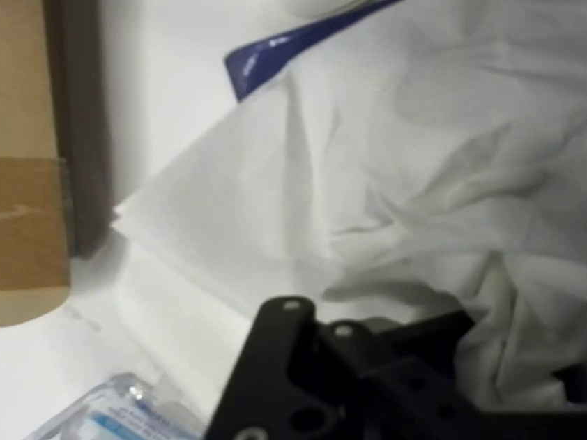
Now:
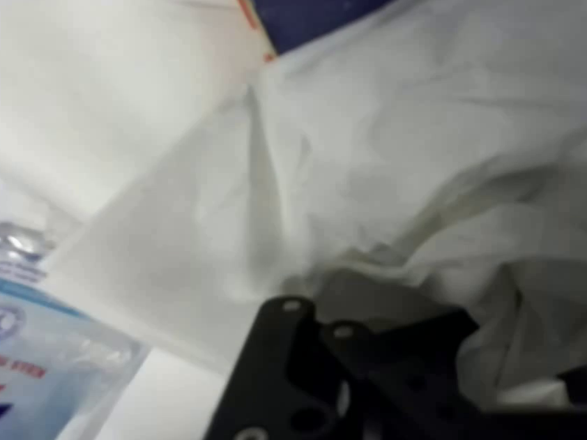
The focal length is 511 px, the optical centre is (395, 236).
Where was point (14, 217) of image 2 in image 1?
[137, 370]
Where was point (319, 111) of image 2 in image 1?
hidden
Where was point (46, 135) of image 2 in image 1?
[173, 329]
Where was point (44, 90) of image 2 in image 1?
[180, 304]
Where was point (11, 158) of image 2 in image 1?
[148, 337]
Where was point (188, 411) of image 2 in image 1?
out of view
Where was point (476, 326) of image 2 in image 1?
moved
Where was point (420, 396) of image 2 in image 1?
on the gripper
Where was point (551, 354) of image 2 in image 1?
moved
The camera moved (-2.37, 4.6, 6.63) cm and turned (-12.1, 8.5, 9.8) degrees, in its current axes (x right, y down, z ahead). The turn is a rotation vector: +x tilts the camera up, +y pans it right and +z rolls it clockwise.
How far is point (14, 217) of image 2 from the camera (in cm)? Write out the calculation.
In image 1: (137, 370)
Lens distortion: small
Without the rotation = (137, 370) rotated by (12.1, -8.5, -9.8) degrees = (67, 316)
Disparity in y = 316 - 217 = 99 px
Pixels from centre = 316 - 236 = 80 px
Depth = (focal length * move down - pixels from centre * move ahead) / disparity = (511 * 4.6 - 80 * 6.63) / 99 = (2350.6 - 530.4) / 99 = 1820.2 / 99 = 18.4 cm
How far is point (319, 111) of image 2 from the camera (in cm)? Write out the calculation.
In image 1: hidden, so can't triangulate
Depth by eye ~ 13.5 cm
